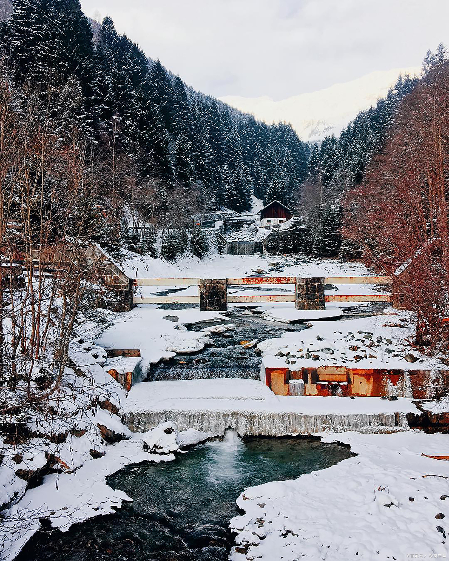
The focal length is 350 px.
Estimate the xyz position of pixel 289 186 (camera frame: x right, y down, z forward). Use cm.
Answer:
(1327, -1936, 7150)

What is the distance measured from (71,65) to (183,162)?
14341mm

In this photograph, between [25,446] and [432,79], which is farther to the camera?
[432,79]

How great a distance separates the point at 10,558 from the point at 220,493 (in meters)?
2.49

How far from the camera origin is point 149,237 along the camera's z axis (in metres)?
27.8

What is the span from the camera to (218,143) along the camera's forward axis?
62188mm

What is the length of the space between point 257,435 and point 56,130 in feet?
27.2

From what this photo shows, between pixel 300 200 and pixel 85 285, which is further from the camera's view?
pixel 300 200

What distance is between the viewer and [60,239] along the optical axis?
6.01 metres

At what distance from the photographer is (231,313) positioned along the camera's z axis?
42.0ft

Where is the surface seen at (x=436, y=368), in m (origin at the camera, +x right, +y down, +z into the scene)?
(4.17, 1.74, 6.85)

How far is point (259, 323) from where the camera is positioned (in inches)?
449

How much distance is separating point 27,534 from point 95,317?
12.8 ft

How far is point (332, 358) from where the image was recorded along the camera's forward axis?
7.37 meters

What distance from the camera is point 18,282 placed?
7094 mm

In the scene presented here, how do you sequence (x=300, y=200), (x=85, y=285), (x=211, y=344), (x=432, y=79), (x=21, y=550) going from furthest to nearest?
1. (x=300, y=200)
2. (x=432, y=79)
3. (x=211, y=344)
4. (x=85, y=285)
5. (x=21, y=550)

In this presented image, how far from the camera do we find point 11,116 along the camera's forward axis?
5613mm

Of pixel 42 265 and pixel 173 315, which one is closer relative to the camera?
pixel 42 265

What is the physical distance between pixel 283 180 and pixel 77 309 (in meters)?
67.1

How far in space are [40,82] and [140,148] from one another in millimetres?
10533

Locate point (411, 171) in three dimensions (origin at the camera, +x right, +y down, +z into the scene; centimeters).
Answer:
(763, -445, 1416)

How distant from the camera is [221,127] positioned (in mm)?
65375

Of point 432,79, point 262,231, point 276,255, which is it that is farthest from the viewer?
point 262,231
